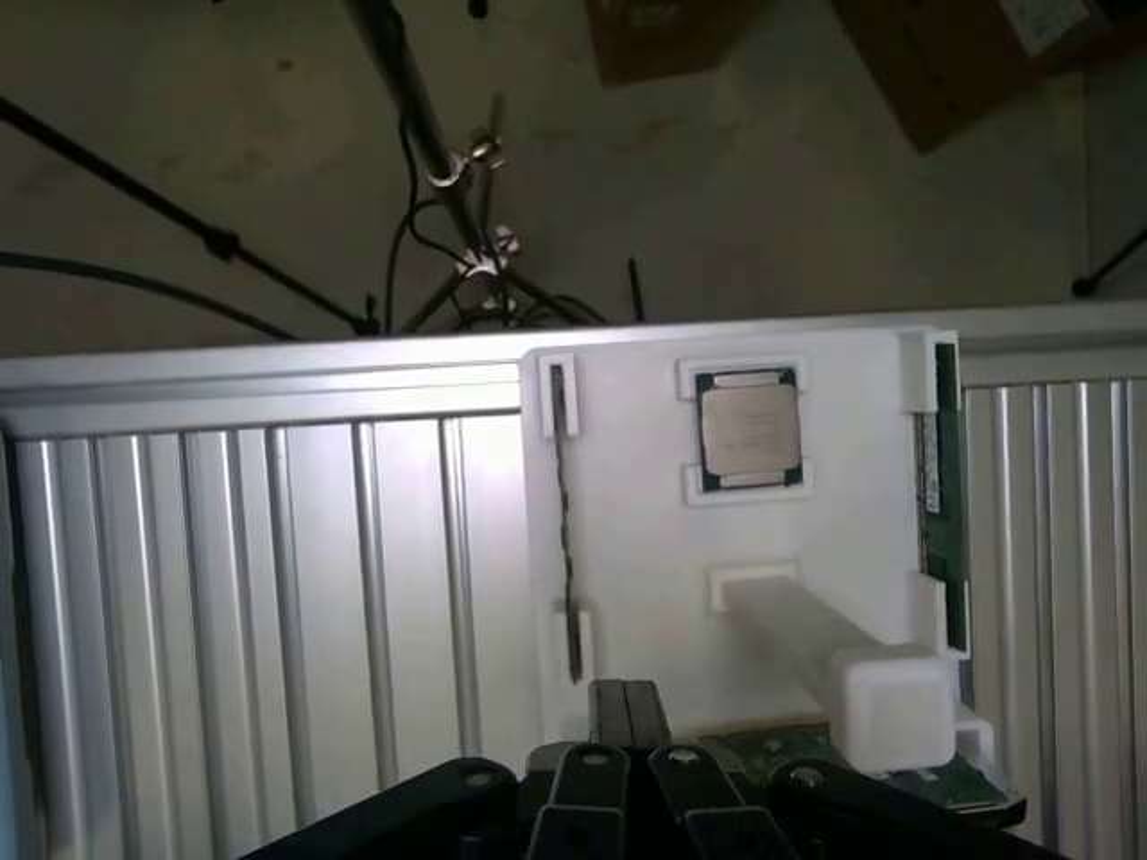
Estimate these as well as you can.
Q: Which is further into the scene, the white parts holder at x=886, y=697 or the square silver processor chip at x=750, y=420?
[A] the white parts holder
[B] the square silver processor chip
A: B
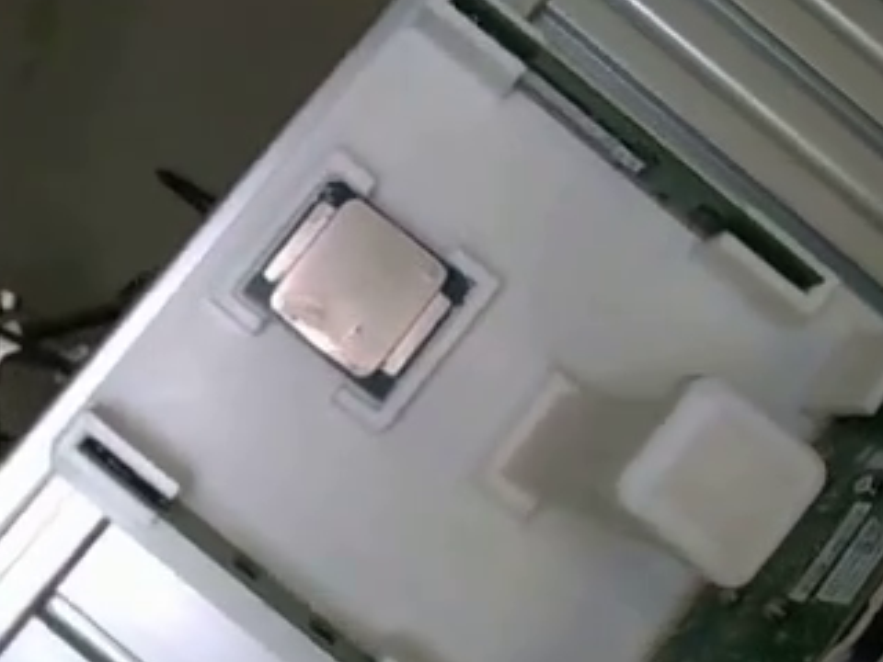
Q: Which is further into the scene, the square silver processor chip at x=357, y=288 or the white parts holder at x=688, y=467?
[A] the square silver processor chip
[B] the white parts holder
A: A
